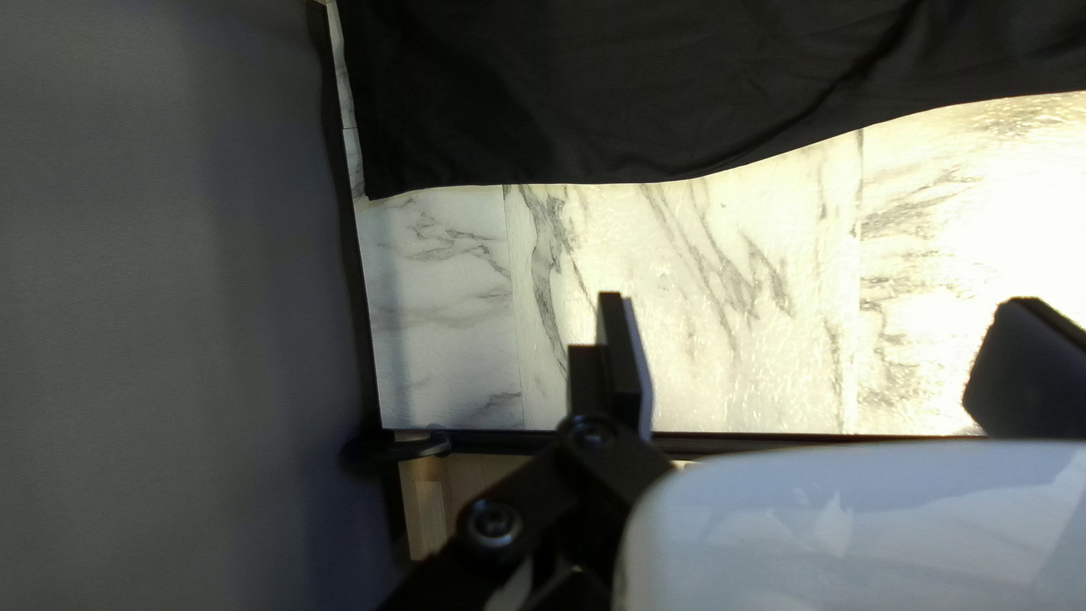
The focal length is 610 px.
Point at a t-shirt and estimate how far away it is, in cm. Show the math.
Location: (680, 91)
Endpoints: (354, 99), (995, 99)
Apparent size = 995 - 354 = 641 px
Physical size ≈ 53.9 cm
Distance from the camera = focal length * physical size / apparent size = 610 * 53.9 / 641 = 51.3 cm
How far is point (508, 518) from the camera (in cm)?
9.1
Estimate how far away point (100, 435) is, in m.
0.387
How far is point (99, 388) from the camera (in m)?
0.386
